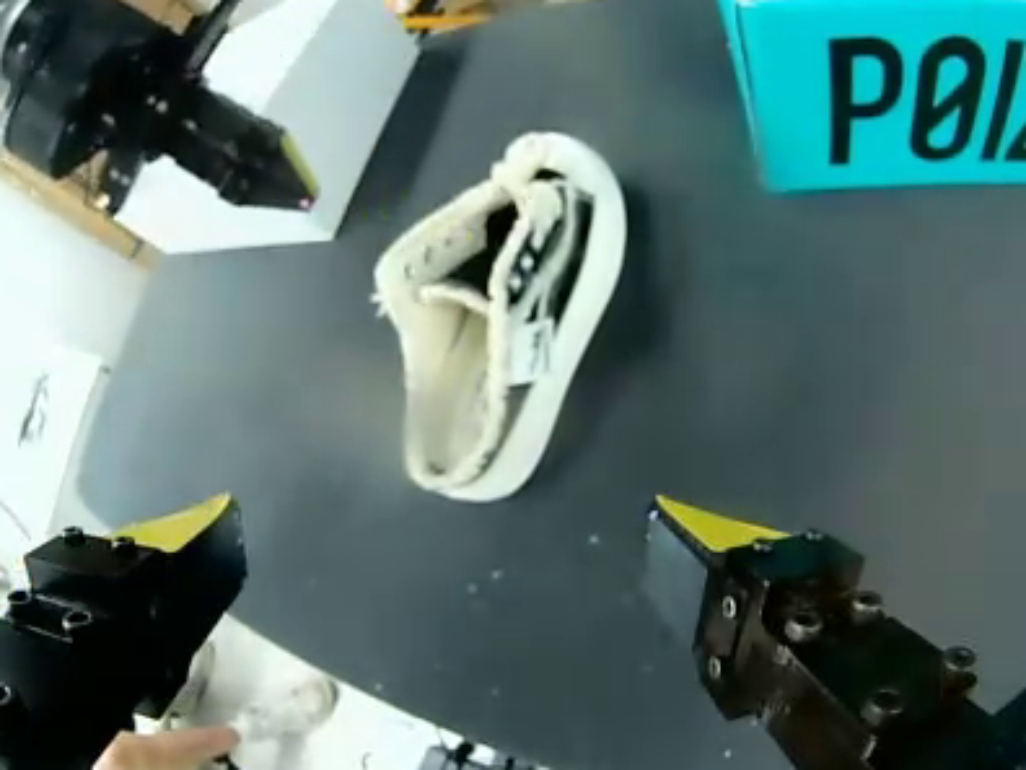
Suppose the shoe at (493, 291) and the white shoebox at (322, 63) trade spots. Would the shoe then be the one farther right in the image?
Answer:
no
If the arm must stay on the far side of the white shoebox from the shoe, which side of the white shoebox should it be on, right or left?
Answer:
left
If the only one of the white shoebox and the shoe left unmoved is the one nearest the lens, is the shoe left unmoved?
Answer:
yes
